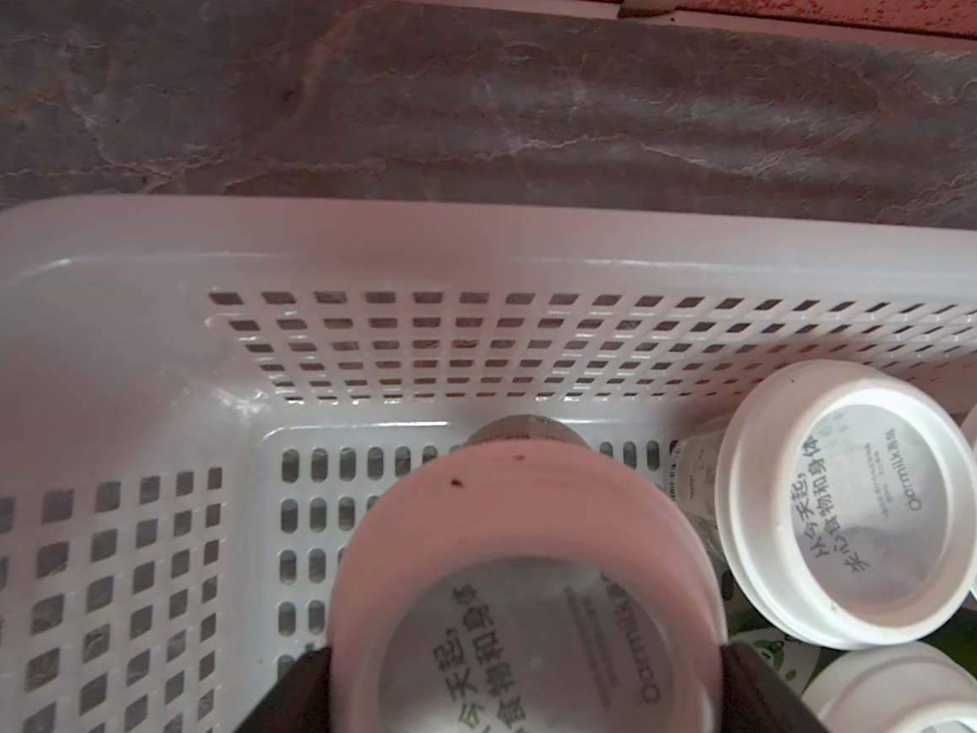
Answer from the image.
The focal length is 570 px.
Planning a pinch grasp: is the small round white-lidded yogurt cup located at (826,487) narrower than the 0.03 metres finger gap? No
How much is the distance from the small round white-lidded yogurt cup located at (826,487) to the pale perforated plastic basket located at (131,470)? About 0.181 metres
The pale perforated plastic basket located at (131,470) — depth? About 0.140 metres
